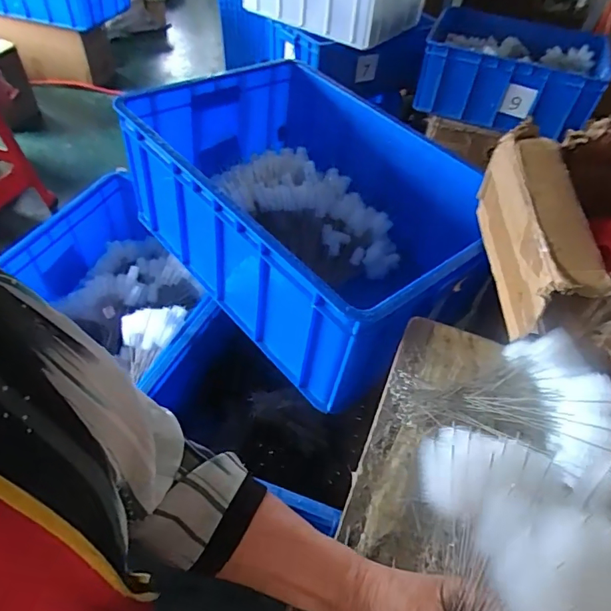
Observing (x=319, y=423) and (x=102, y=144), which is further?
(x=102, y=144)

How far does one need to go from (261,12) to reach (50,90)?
1.157 m

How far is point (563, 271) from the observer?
1.490 feet

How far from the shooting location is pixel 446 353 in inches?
21.77

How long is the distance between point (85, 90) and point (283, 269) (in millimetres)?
2202

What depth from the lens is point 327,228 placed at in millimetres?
878

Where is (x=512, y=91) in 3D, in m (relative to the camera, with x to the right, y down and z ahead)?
(0.701, -0.726, 1.601)

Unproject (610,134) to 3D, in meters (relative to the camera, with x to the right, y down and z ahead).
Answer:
(0.343, -0.192, 0.532)

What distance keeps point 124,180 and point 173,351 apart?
536 mm

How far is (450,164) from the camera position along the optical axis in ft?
2.646

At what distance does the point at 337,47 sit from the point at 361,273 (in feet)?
4.111

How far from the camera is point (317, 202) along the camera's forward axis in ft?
2.828

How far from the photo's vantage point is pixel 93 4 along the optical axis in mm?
2040

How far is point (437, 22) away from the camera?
197.5cm

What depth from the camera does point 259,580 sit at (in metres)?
0.352

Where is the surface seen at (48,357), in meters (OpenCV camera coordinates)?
(-0.137, 0.028, 0.253)

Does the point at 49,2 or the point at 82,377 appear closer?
the point at 82,377

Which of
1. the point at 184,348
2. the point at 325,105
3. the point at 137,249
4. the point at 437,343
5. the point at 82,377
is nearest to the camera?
the point at 82,377

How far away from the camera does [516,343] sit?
529 mm

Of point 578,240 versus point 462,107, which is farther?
point 462,107

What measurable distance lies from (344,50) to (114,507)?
5.985 feet

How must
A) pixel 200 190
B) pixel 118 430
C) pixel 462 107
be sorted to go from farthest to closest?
pixel 462 107, pixel 200 190, pixel 118 430

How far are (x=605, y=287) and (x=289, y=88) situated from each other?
775mm
